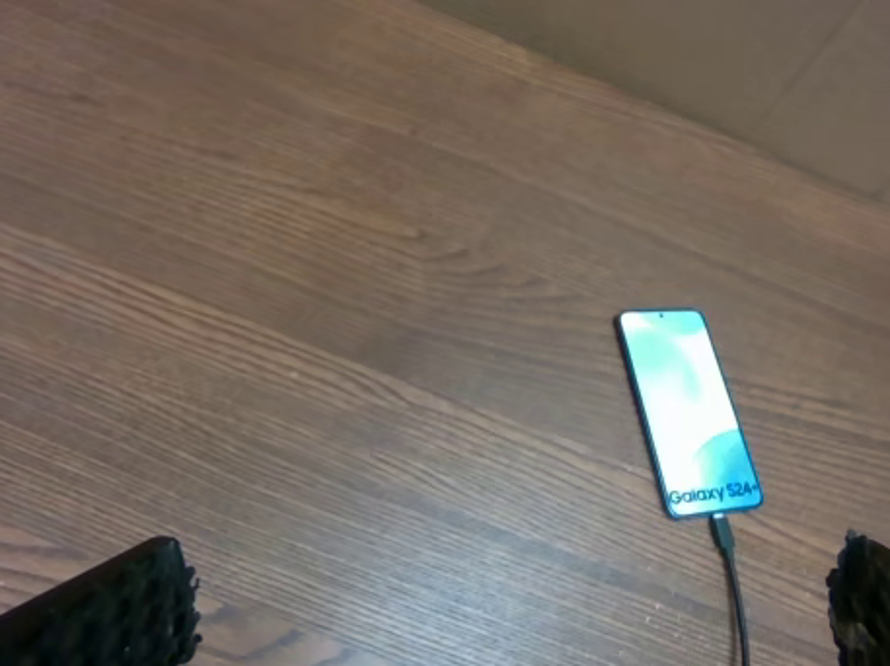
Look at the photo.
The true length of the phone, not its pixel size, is 15.3 centimetres.
